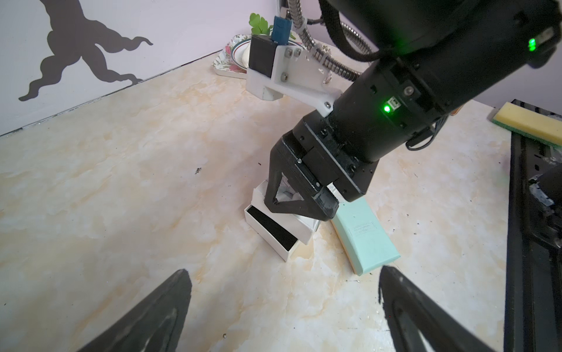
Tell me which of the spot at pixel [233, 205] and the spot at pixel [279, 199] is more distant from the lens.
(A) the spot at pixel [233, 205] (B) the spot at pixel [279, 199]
A
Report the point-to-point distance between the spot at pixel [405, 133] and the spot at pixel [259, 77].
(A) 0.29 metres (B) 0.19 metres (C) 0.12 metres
C
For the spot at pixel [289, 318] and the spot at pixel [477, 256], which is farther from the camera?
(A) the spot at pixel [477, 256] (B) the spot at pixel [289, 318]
A
